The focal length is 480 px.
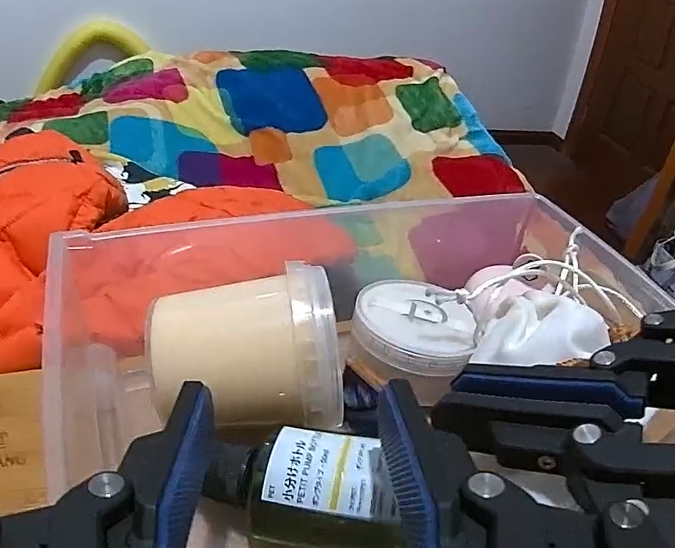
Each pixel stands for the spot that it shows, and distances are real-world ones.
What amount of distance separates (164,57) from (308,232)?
0.777 metres

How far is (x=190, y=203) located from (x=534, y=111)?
2326mm

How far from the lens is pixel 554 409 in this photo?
0.371 feet

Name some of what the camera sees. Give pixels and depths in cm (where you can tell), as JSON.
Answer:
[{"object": "cream tub", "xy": [244, 346], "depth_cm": 15.6}, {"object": "green pump bottle", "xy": [323, 495], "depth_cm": 12.9}, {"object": "white round jar", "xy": [413, 326], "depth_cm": 20.7}, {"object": "clear plastic bin", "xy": [80, 330]}]

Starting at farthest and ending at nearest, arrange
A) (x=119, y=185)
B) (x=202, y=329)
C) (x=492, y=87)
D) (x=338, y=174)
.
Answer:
(x=492, y=87), (x=338, y=174), (x=119, y=185), (x=202, y=329)

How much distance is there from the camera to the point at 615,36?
179.2 centimetres

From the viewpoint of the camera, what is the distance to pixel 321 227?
0.683ft

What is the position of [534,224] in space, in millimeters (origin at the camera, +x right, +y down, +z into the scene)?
(117, -29, 268)

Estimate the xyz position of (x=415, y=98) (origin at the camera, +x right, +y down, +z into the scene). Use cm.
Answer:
(12.8, -28.1, 73.1)

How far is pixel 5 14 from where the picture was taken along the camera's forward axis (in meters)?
1.062

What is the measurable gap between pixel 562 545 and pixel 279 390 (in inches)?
4.19

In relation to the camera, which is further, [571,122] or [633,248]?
[571,122]

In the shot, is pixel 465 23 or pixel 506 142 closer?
pixel 465 23

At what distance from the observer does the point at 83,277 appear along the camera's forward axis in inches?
6.63

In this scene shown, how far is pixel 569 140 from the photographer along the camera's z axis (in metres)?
2.246

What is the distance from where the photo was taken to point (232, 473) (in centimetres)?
14.1

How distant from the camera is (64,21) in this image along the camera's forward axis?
1.177 metres

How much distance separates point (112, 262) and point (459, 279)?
184mm
